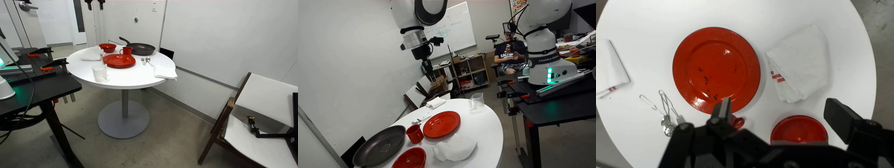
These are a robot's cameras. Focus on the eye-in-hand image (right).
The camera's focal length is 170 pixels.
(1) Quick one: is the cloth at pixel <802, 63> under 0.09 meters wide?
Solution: Nope
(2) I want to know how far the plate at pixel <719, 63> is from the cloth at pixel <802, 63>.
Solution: 0.241 meters
